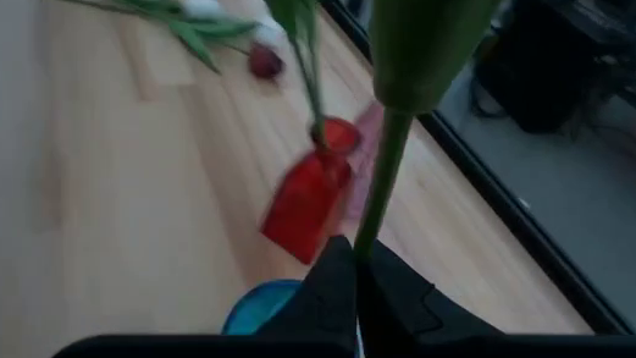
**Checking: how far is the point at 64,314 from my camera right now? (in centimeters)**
24.7 centimeters.

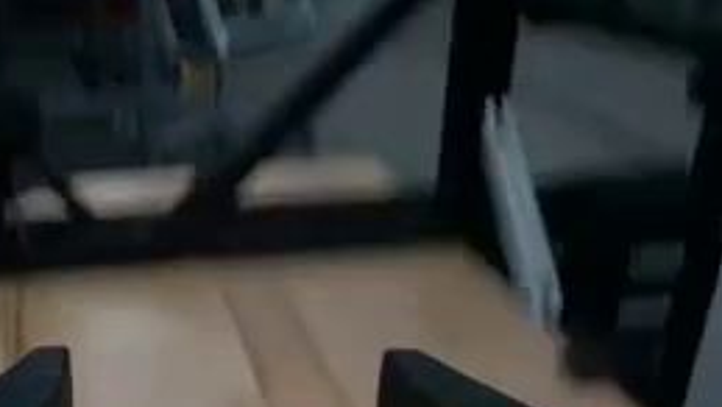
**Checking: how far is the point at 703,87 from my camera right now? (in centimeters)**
77.1 centimeters.

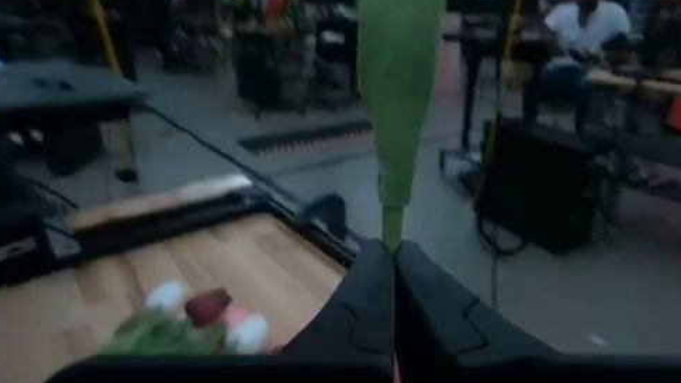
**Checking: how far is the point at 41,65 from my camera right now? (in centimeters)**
116.8 centimeters.

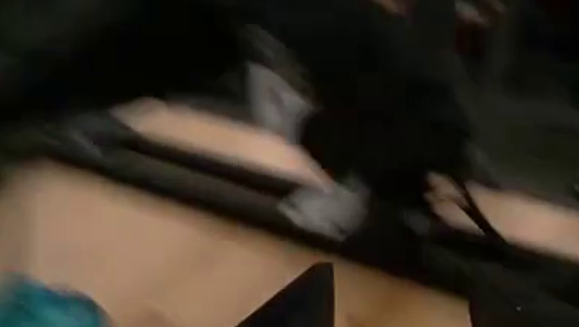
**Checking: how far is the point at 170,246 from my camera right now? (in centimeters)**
41.6 centimeters.

